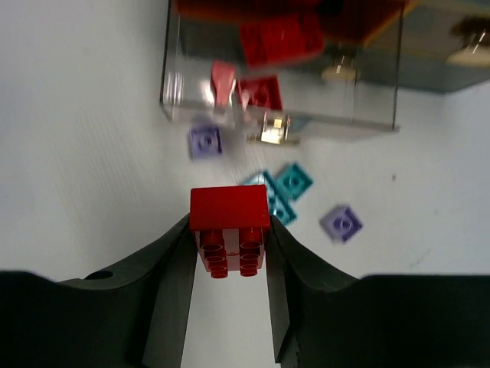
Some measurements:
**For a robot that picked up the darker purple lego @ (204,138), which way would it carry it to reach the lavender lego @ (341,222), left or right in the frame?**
right

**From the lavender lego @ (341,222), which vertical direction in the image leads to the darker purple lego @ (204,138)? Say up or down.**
up

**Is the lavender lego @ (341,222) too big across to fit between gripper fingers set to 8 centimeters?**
no

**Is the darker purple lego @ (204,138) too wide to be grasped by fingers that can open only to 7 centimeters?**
no

